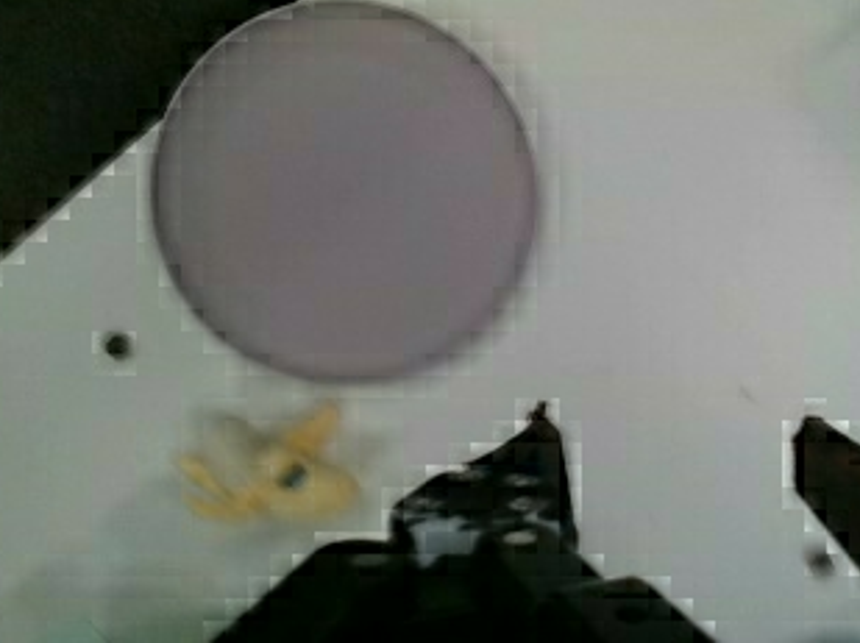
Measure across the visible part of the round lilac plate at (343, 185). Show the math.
True span ≈ 23.4 cm
Opposite edges: (151, 189), (535, 189)
Span in the image = 535 - 151 = 384 px
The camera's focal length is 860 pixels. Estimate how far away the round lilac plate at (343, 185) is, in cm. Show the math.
Depth = focal length * true span / span in the image = 860 * 23.4 / 384 = 52.4 cm
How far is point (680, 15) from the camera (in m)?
0.540
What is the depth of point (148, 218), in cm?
53.0
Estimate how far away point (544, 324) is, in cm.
53.2
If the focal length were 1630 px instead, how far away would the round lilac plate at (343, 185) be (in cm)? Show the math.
Depth = focal length * true span / span in the image = 1630 * 23.4 / 384 = 99.3 cm
